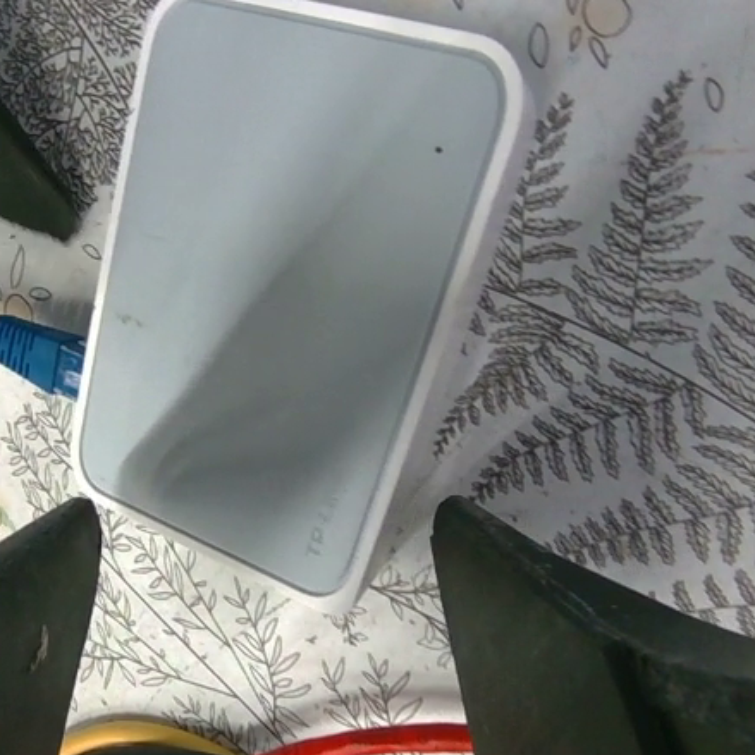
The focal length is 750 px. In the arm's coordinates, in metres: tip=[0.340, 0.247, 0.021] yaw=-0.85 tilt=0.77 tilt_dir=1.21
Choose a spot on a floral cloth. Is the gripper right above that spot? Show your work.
Floral cloth: at (716, 422)
Where the gripper would land: (266, 512)
Gap right in the image ≈ 0.078 m
Gap up in the image ≈ 0.021 m
Image right, in the arm's axes = (cos(yaw), sin(yaw)) = (cos(-0.85), sin(-0.85)) = (0.660, -0.751)
Image up, in the arm's axes = (-sin(yaw), cos(yaw)) = (0.751, 0.660)
Move = gap right · image right + gap up · image up = 0.078 · (0.660, -0.751) + 0.021 · (0.751, 0.660) = (0.067, -0.045) m
Goal = tip + move = (0.340, 0.247) + (0.067, -0.045) = (0.407, 0.202) m
Length of the move = √(0.067² + (-0.045)²) = 0.081 m
Lined up (within 0.02 m)? 0.081 ≥ 0.02, so no
